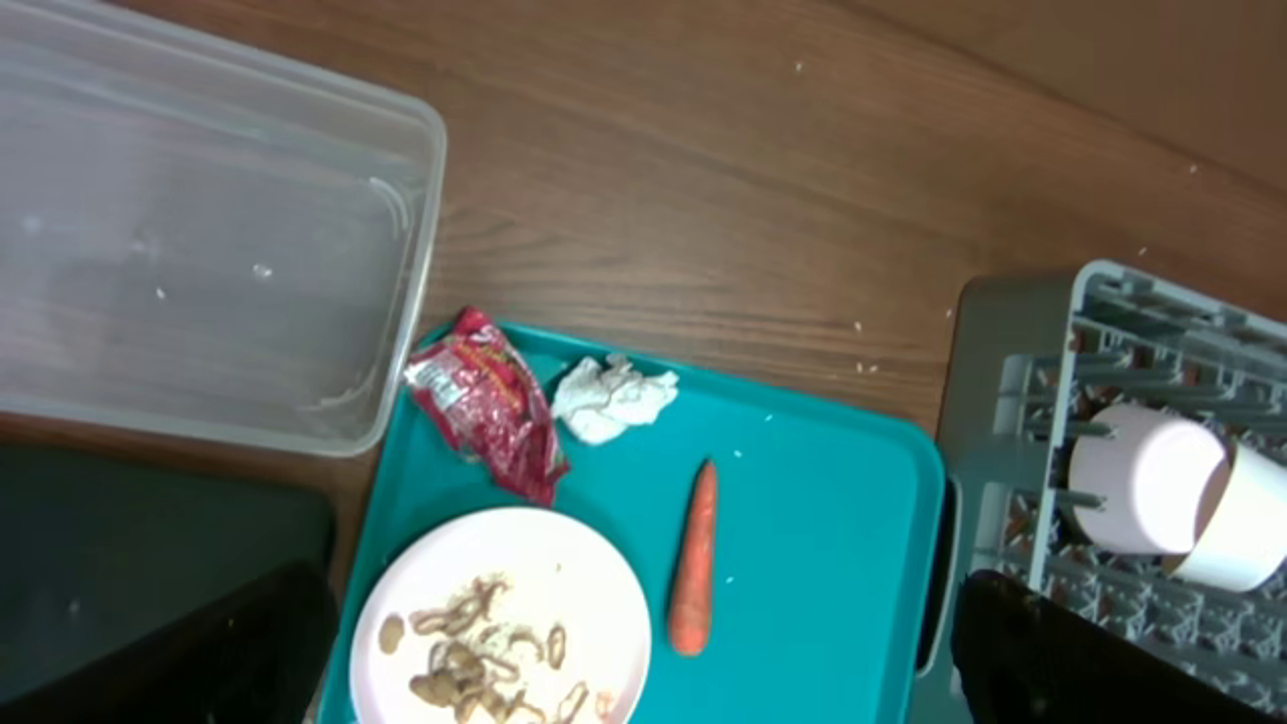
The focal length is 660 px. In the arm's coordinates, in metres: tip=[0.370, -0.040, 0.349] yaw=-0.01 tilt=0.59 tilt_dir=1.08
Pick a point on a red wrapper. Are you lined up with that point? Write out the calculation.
Red wrapper: at (475, 391)
Spot straight below the gripper: (485, 444)
Gap right in the image ~ -0.006 m
Gap up in the image ~ 0.034 m
Image right, in the arm's axes = (cos(yaw), sin(yaw)) = (cos(-0.01), sin(-0.01)) = (1.000, -0.010)
Image up, in the arm's axes = (-sin(yaw), cos(yaw)) = (0.010, 1.000)
Move = gap right * image right + gap up * image up = -0.006 * (1.000, -0.010) + 0.034 * (0.010, 1.000) = (-0.006, 0.034) m
Goal = tip + move = (0.370, -0.040) + (-0.006, 0.034) = (0.364, -0.006) m
Distance to move = sqrt((-0.006)**2 + 0.034**2) = 0.035 m
Lined up (within 0.02 m)? 0.035 >= 0.02, so no
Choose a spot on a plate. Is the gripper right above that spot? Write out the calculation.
Plate: at (529, 550)
Spot straight below the gripper: (485, 444)
Gap right in the image ~ 0.031 m
Gap up in the image ~ -0.070 m
Image right, in the arm's axes = (cos(yaw), sin(yaw)) = (cos(-0.01), sin(-0.01)) = (1.000, -0.010)
Image up, in the arm's axes = (-sin(yaw), cos(yaw)) = (0.010, 1.000)
Move = gap right * image right + gap up * image up = 0.031 * (1.000, -0.010) + (-0.070) * (0.010, 1.000) = (0.030, -0.070) m
Goal = tip + move = (0.370, -0.040) + (0.030, -0.070) = (0.400, -0.110) m
Distance to move = sqrt(0.030**2 + (-0.070)**2) = 0.076 m
Lined up (within 0.02 m)? 0.076 >= 0.02, so no
